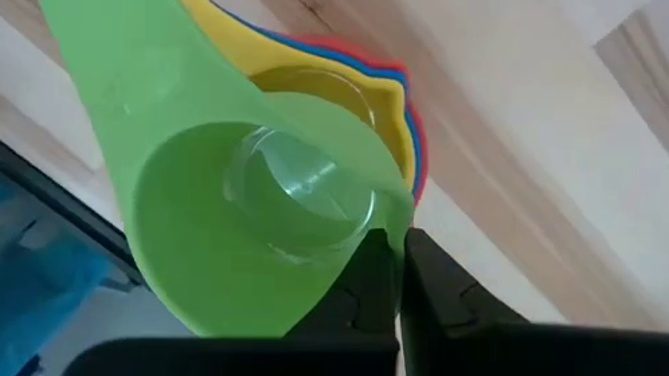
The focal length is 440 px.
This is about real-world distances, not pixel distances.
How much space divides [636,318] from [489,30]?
0.18 meters

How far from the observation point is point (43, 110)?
207 mm

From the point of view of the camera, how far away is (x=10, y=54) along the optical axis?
0.20m

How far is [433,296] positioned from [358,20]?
14.0 centimetres

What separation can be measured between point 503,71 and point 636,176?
0.09 metres

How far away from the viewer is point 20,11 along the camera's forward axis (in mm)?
187

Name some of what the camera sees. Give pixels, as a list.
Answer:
- green cup (225, 234)

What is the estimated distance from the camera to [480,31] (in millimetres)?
179

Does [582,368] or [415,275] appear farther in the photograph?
[415,275]

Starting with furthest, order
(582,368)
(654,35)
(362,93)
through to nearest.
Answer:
1. (654,35)
2. (362,93)
3. (582,368)

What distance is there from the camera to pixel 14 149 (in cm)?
21.8

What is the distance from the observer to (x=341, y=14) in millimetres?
180

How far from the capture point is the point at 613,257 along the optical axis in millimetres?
225

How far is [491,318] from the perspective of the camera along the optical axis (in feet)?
0.21

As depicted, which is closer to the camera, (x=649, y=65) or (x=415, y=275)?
(x=415, y=275)

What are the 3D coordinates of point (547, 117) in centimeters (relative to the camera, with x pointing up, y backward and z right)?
(3.2, -19.4, 9.6)

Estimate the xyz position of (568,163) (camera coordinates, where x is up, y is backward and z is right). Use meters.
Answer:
(0.012, -0.203, 0.110)

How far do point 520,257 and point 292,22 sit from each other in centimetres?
16.2
